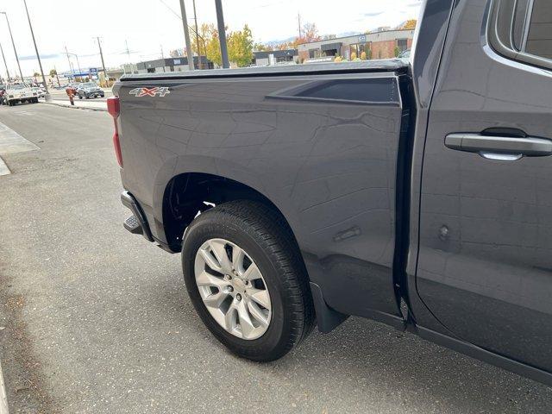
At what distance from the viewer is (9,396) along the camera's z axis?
7.59 feet

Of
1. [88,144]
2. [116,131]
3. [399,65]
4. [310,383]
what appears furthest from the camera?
[88,144]

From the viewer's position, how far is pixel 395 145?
155 centimetres

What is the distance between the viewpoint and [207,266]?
2467 mm

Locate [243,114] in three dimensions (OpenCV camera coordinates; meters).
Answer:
(-0.15, -0.42, 2.00)

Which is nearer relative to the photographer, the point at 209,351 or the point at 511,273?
the point at 511,273

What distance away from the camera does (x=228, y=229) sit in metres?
2.21

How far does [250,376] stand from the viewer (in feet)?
7.75

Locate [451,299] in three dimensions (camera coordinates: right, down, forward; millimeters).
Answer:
(638, 337, 1594)

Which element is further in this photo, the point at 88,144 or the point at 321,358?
the point at 88,144

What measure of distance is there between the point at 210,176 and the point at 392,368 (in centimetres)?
147

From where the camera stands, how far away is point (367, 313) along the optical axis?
1.92 meters

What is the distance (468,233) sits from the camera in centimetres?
148

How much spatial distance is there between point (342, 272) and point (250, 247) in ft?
1.62

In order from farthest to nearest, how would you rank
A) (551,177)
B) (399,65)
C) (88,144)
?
(88,144), (399,65), (551,177)

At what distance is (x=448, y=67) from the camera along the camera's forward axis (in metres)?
1.45

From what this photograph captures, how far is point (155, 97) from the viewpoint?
95.2 inches

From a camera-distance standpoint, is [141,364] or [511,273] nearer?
[511,273]

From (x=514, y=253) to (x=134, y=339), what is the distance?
2.24 meters

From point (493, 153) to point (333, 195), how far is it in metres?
0.61

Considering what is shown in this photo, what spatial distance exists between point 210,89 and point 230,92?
14 centimetres

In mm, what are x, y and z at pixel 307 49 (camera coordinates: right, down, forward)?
(1393, -6964, 19406)

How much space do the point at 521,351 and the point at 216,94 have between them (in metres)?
1.66
